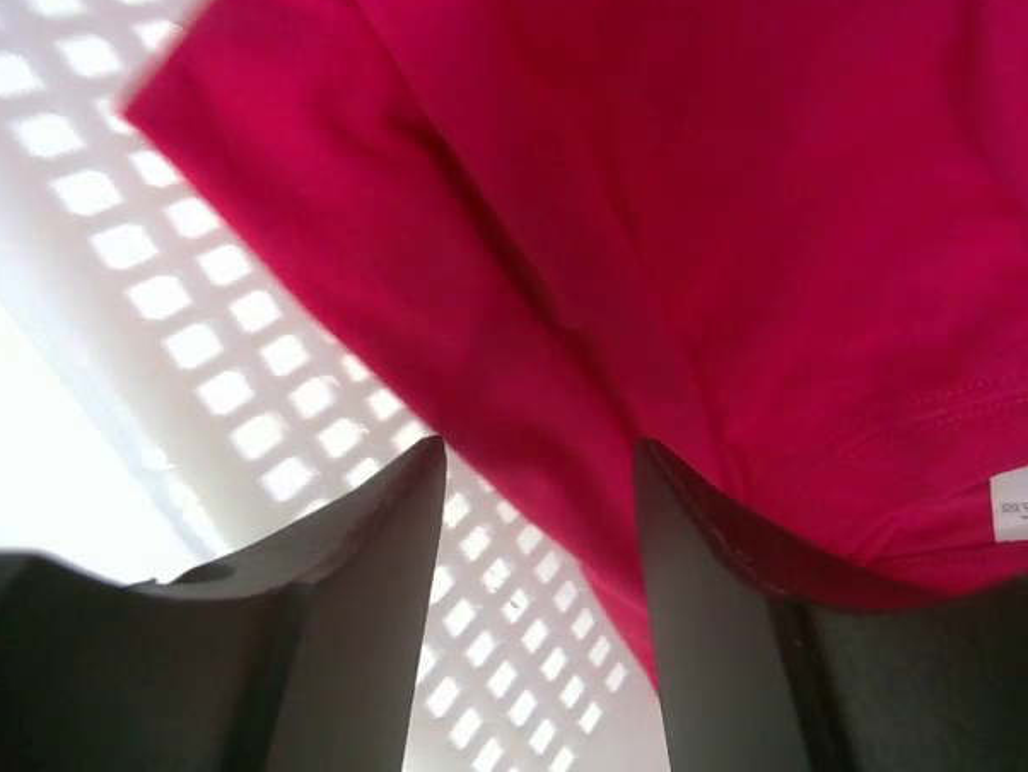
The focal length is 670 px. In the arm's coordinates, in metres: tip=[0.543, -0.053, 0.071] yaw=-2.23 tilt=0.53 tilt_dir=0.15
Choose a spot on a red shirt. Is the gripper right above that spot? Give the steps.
Red shirt: pixel (711, 207)
Spot straight below the gripper: (534, 450)
Gap right in the picture ≈ 0.028 m
Gap up in the picture ≈ 0.051 m
Picture right, in the arm's axes = (cos(yaw), sin(yaw)) = (cos(-2.23), sin(-2.23)) = (-0.612, -0.790)
Picture up, in the arm's axes = (-sin(yaw), cos(yaw)) = (0.790, -0.612)
Move = gap right * picture right + gap up * picture up = 0.028 * (-0.612, -0.790) + 0.051 * (0.790, -0.612) = (0.023, -0.053) m
Target = tip + move = (0.543, -0.053) + (0.023, -0.053) = (0.566, -0.106) m
Length of the move = sqrt(0.023^2 + (-0.053)^2) = 0.058 m
Lined up (within 0.02 m)? 0.058 >= 0.02, so no
